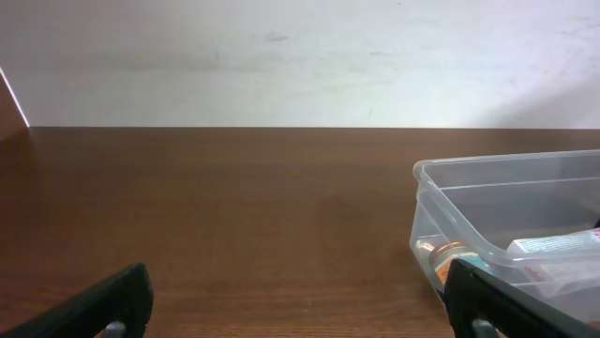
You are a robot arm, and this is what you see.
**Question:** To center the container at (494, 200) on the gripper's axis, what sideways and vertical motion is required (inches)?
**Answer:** 8.4 in right; 4.1 in down

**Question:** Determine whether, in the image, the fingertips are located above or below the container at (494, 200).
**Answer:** below

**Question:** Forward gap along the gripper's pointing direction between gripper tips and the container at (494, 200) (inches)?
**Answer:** 8.4 in

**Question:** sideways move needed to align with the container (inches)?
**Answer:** 8.4 in right

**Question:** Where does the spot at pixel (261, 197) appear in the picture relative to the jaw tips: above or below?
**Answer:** above

